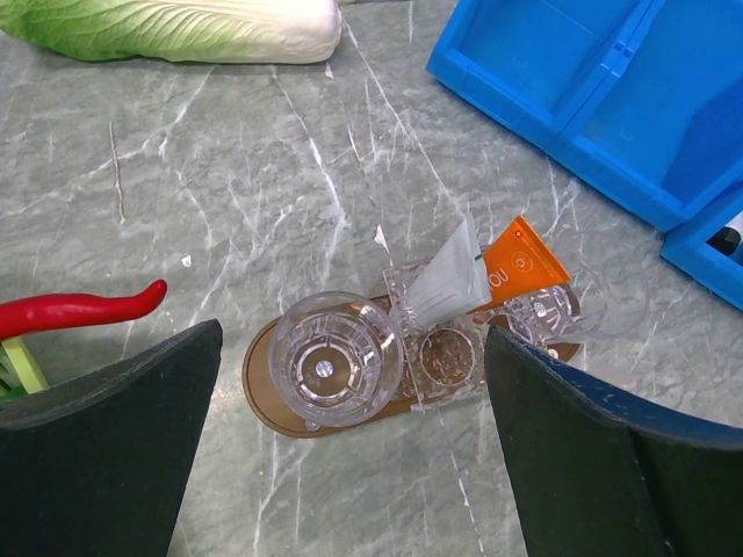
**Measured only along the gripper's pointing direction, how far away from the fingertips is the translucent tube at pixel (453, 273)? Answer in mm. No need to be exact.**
approximately 86 mm

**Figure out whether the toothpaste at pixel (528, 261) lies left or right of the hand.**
right

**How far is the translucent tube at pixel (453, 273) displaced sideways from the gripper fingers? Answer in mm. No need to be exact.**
right 51 mm

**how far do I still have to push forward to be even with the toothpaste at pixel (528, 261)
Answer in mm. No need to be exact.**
approximately 100 mm

